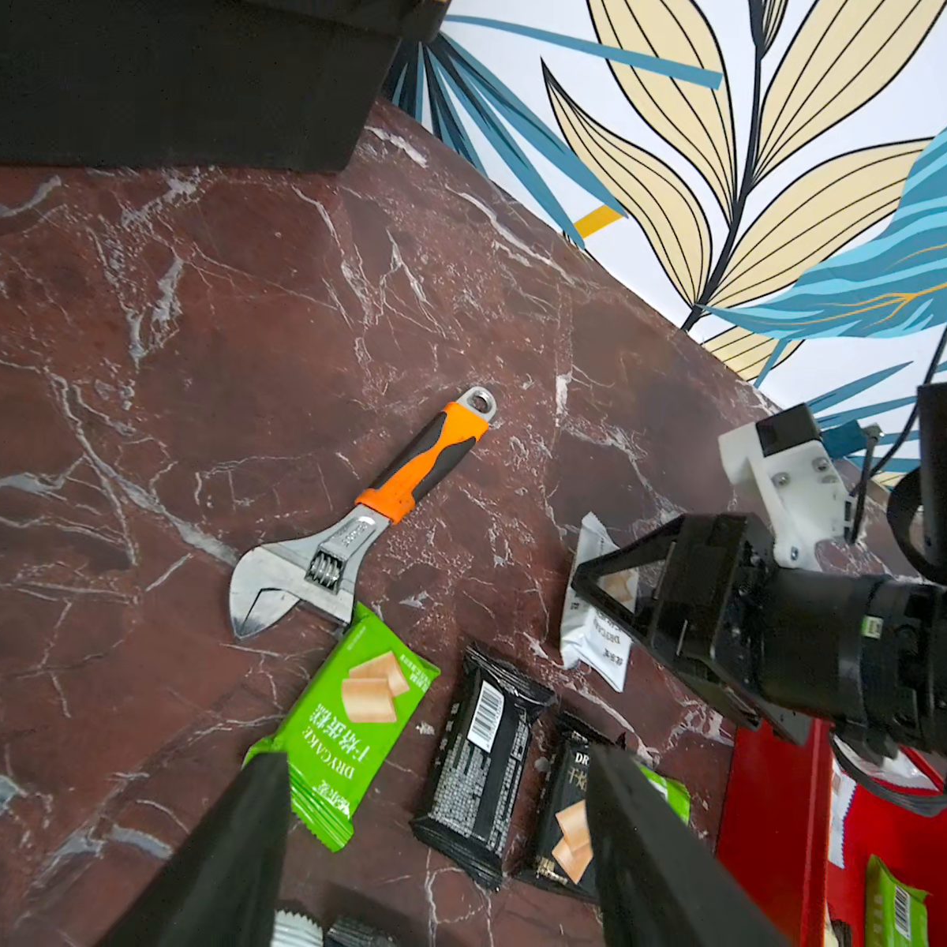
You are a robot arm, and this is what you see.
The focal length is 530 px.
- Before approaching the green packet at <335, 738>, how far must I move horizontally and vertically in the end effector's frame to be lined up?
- Left by 4.2 cm, then down by 10.6 cm
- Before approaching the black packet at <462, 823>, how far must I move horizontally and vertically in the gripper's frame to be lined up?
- Right by 1.1 cm, then down by 14.7 cm
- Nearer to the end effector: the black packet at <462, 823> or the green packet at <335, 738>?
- The green packet
